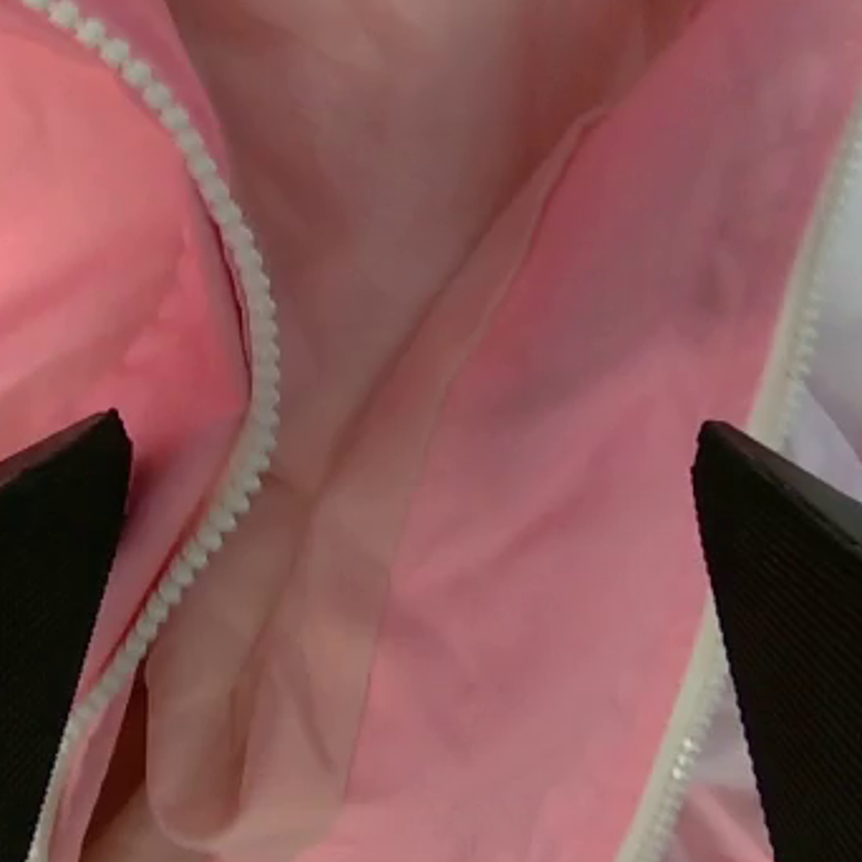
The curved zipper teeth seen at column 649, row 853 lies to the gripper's right.
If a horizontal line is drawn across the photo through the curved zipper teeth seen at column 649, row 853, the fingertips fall above it.
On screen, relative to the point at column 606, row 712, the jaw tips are higher.
